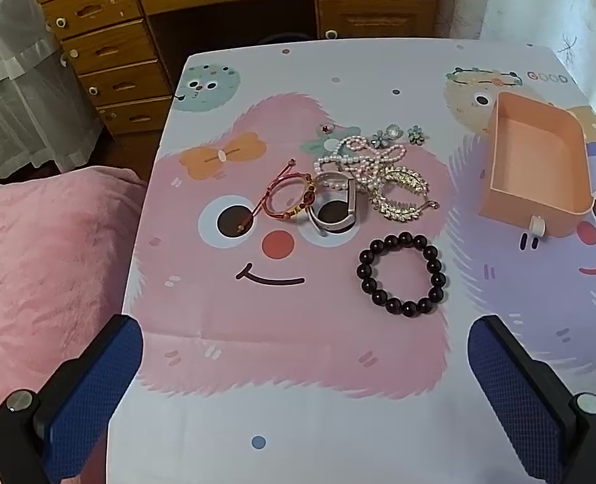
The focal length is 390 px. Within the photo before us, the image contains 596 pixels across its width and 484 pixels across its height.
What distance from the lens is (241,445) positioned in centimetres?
31.8

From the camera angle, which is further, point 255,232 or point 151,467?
point 255,232

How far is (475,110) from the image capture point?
1.572ft

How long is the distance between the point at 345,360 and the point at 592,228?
0.34m

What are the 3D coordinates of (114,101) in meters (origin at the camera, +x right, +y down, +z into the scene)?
(-0.658, -0.489, 1.209)

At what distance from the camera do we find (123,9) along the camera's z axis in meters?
0.89

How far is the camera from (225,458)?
312 millimetres

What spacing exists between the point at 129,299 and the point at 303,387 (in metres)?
0.21

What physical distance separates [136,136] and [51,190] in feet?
2.60

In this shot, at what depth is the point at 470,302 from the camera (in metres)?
0.36

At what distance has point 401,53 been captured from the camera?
552 mm

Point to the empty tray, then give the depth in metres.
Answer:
[536, 159], 0.427 metres

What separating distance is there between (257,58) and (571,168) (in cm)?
50.3

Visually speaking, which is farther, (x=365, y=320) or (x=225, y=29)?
(x=225, y=29)

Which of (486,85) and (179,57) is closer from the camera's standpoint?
(486,85)

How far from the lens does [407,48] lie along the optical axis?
560mm

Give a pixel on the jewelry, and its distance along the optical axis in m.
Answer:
(366, 178), 0.436 m

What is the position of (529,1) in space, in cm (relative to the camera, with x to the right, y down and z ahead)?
(43.5, -43.7, 52.2)

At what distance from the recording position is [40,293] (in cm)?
56.0
